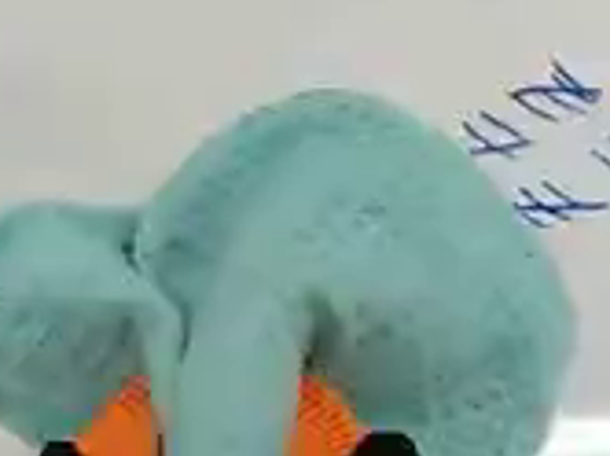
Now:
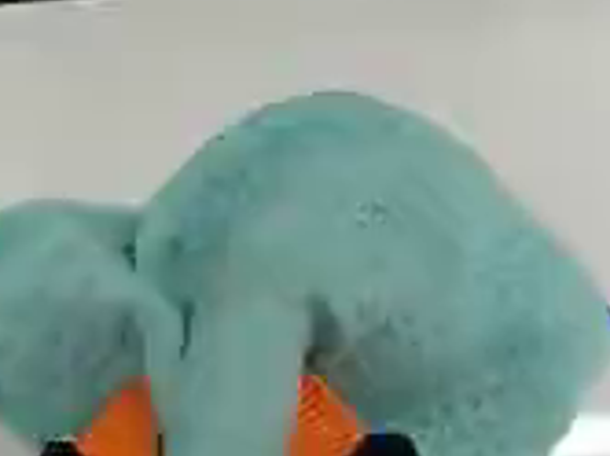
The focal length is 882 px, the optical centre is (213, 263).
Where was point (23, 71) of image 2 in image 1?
out of view
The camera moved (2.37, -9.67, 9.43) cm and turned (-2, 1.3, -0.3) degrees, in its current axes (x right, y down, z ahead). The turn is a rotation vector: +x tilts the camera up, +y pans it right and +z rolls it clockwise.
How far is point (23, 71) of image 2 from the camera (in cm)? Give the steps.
Match in image 1: out of view, so can't triangulate
Depth ≈ 32.8 cm
